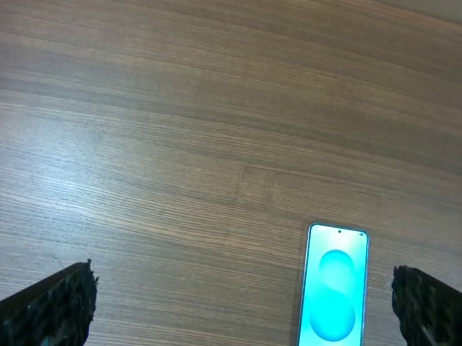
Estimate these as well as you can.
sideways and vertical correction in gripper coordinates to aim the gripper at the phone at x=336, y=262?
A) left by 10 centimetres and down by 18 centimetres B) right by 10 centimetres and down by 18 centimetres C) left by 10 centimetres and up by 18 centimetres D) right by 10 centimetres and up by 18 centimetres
B
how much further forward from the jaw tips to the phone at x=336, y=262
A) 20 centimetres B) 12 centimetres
A
